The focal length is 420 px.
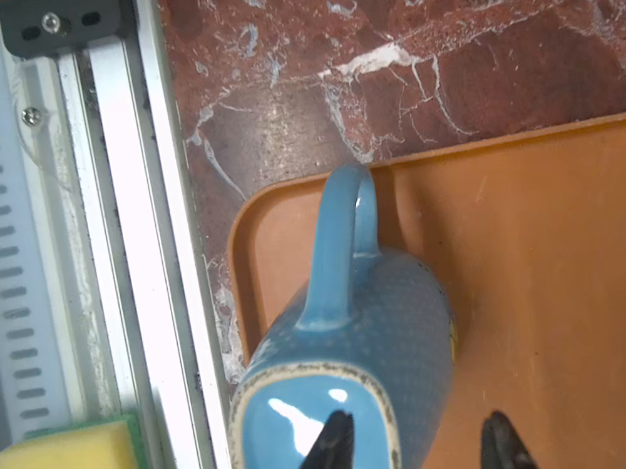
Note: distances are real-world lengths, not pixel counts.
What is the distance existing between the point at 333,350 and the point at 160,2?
21.2 centimetres

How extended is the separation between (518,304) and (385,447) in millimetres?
119

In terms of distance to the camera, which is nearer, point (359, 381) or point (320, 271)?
point (359, 381)

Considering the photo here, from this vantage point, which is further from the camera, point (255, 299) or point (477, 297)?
point (255, 299)

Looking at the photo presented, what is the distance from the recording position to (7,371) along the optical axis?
300 mm

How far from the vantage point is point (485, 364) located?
0.213m

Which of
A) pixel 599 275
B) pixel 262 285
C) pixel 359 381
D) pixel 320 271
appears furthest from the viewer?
pixel 262 285

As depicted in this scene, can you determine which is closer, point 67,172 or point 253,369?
point 253,369

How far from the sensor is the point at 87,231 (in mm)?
276

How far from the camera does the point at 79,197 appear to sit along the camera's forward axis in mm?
275

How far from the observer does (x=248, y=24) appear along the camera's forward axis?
9.23 inches

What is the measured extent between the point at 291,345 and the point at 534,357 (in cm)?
14.0

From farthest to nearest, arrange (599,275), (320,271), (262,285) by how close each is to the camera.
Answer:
(262,285) → (599,275) → (320,271)

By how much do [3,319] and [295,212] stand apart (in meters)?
0.183

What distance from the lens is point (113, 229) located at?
27.5cm

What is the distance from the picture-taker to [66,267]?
0.918ft

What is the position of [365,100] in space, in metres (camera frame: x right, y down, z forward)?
(0.029, -0.067, 0.219)

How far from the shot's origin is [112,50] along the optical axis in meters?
0.258

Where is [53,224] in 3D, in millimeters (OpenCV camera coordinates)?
(-140, -8, 279)

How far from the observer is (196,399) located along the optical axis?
0.896 ft

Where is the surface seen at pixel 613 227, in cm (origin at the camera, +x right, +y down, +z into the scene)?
(15.0, -0.2, 18.5)

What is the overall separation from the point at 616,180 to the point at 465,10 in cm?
11.2

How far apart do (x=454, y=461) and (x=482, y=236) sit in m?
0.113
